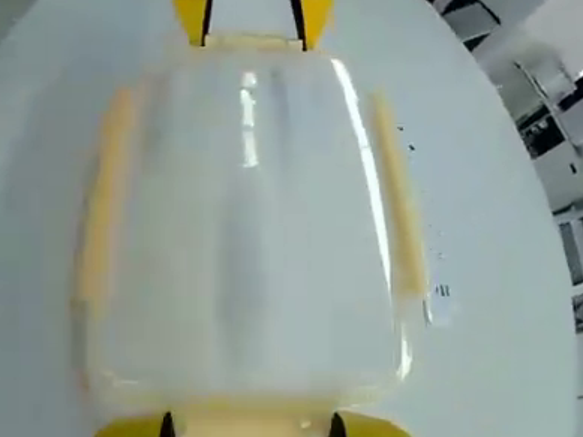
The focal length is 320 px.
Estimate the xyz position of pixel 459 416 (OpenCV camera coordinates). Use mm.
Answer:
(209, 218, 282)

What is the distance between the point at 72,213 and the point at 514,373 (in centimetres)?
59.2

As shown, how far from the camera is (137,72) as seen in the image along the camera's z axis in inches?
12.05

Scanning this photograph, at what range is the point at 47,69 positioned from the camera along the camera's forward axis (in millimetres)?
267

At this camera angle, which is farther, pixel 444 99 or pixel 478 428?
pixel 444 99

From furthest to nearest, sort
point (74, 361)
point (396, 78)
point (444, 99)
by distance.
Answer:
point (444, 99) > point (396, 78) > point (74, 361)

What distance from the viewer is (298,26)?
18.1cm

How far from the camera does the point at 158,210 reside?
241 millimetres

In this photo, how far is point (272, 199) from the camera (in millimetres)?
269

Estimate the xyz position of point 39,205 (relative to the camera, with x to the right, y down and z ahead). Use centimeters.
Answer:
(-21.1, -2.2, 20.9)

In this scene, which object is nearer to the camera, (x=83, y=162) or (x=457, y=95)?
(x=83, y=162)

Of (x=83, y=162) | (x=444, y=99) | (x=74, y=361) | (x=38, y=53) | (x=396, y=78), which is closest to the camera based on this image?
(x=74, y=361)

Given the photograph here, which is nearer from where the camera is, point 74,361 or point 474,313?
point 74,361

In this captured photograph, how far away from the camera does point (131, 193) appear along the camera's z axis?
24.2 centimetres

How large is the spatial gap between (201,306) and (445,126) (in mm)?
513

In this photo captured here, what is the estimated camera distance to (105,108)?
0.893 feet

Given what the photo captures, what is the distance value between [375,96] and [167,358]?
44.0 cm

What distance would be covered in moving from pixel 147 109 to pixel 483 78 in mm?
1013

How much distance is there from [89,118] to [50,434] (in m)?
0.29

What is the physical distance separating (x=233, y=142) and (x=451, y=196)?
1.045 feet

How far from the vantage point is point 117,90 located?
28.7cm

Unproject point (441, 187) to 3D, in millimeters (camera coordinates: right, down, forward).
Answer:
(214, -51, 418)

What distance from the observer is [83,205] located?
0.23 m
